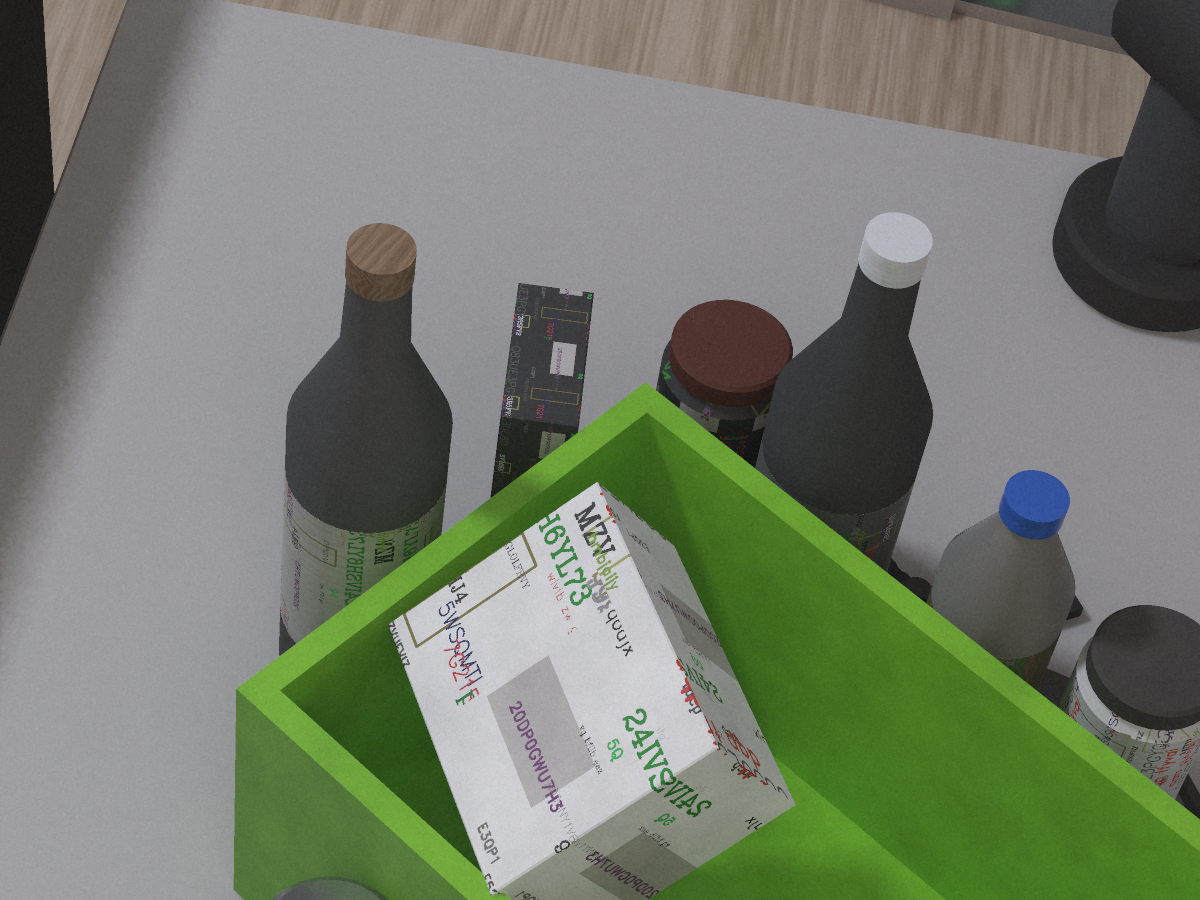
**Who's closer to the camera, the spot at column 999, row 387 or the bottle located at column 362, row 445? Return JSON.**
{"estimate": "bottle located at column 362, row 445"}

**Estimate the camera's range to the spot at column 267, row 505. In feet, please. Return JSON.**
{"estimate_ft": 5.0}

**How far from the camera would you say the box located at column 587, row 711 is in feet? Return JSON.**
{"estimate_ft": 3.9}

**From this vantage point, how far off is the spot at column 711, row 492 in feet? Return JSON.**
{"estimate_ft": 4.4}

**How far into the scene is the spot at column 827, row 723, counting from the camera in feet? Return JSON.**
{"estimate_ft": 4.6}

